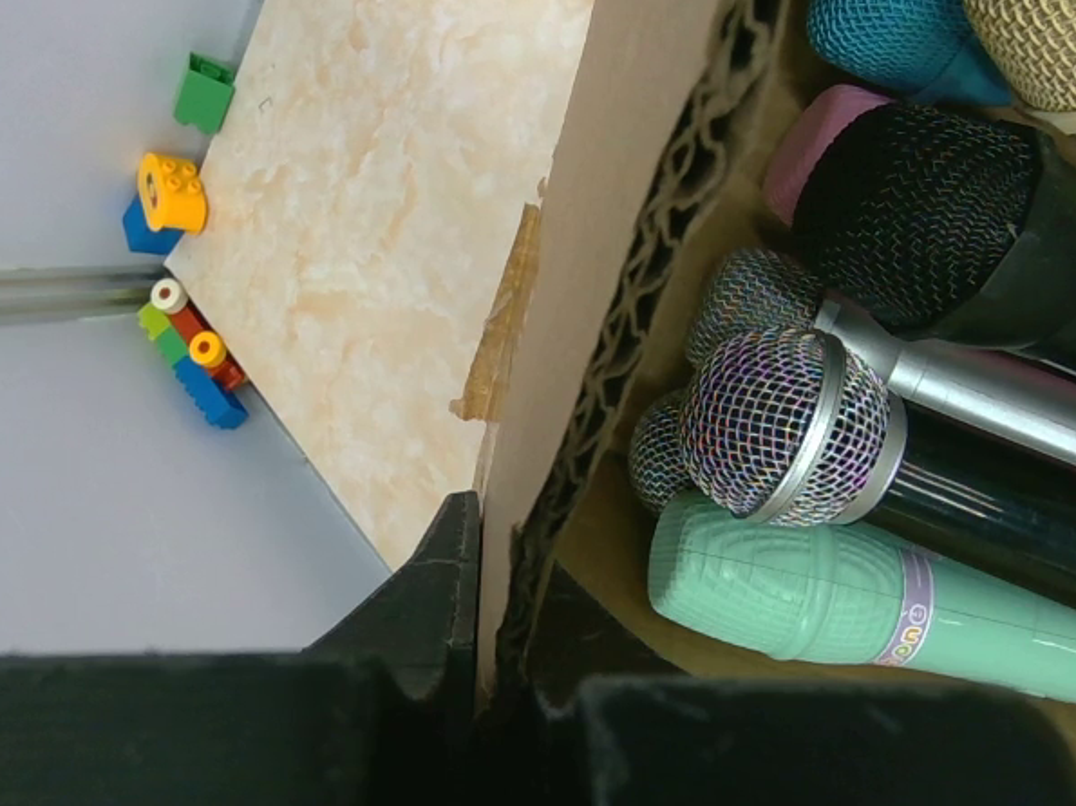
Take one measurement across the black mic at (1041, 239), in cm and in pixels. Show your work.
Real size: about 3.8 cm
Endpoints: (1011, 348), (1064, 162)
Apparent size = sqrt((1064 - 1011)^2 + (348 - 162)^2) = 193 px
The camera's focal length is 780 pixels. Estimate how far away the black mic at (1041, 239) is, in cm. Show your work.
Distance = focal length * real size / apparent size = 780 * 3.8 / 193 = 15.4 cm
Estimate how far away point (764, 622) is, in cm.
20.4
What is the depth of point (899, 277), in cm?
16.4
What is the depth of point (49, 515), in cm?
51.0
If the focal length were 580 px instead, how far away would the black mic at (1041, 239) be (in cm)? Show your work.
Distance = focal length * real size / apparent size = 580 * 3.8 / 193 = 11.4 cm
